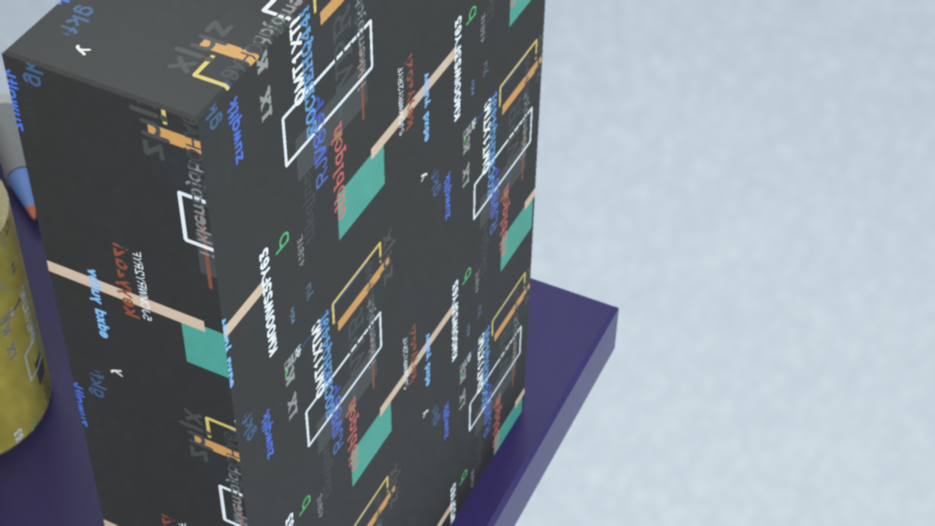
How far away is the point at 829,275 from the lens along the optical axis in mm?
2013

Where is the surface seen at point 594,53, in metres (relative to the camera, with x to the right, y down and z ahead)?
(0.167, -0.275, 2.301)

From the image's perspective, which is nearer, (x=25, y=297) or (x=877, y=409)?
(x=25, y=297)

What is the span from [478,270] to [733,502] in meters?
1.23

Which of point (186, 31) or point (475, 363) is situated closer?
point (186, 31)

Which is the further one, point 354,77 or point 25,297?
point 25,297

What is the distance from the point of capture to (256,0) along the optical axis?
0.42 metres

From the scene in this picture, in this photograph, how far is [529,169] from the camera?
0.62 meters

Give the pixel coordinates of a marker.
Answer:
(14, 155)

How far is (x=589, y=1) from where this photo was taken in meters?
2.38

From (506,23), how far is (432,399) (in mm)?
137

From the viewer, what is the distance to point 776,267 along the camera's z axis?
2021 millimetres

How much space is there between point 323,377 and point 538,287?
0.28 metres

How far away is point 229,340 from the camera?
439 mm

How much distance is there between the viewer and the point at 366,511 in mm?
580

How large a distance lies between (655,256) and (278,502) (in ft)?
5.09

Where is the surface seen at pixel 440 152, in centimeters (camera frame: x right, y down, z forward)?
(-0.8, -3.4, 53.3)

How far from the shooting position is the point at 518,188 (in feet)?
2.02
